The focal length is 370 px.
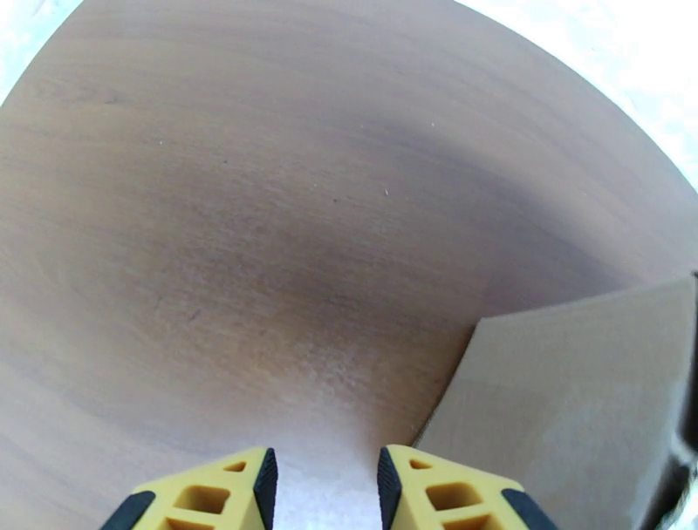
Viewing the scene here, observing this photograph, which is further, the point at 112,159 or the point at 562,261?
the point at 562,261

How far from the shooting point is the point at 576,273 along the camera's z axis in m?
0.26

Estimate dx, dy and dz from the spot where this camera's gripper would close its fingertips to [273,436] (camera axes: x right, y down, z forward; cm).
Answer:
(-3.5, 4.3, 10.3)

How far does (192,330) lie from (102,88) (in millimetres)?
207

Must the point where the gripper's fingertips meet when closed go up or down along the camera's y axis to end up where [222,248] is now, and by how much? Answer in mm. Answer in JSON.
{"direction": "up", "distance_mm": 64}

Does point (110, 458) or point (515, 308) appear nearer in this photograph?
point (110, 458)

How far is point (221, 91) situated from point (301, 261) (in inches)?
5.47

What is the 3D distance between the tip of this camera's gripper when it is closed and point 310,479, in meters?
0.12

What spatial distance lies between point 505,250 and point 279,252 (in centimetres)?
16.0

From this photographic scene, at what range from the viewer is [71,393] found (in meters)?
0.17

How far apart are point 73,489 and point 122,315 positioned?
12.9 cm

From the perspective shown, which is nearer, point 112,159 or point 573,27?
point 112,159

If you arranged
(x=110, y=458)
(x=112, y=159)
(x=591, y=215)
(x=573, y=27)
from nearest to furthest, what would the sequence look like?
(x=110, y=458), (x=112, y=159), (x=591, y=215), (x=573, y=27)

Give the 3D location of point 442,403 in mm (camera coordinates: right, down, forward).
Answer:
(69, 79, 209)

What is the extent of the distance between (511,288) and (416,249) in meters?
0.08

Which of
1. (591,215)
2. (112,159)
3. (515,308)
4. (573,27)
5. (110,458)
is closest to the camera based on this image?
(110,458)

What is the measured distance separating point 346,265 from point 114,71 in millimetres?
244

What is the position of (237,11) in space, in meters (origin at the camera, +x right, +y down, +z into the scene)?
(-0.082, -0.233, 0.253)

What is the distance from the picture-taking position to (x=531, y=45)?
1.061 ft

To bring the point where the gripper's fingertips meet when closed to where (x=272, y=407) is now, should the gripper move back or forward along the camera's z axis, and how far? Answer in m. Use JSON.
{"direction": "forward", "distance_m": 0.106}

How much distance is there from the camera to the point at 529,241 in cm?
25.2

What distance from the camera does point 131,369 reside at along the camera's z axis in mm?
185

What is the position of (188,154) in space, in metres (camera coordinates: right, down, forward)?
(-0.092, -0.078, 0.218)

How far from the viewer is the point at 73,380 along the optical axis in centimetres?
17.6

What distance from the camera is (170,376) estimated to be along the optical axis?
0.621 feet

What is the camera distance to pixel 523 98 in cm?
29.1

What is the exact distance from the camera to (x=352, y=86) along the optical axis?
0.25m
